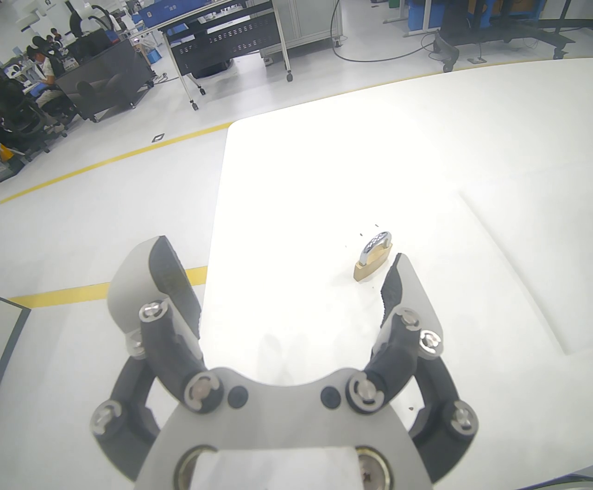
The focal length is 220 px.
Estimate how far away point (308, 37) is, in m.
2.47
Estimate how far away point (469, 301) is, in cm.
20.7
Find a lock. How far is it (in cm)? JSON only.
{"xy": [375, 252], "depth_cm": 21.6}
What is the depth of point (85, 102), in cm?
272.4
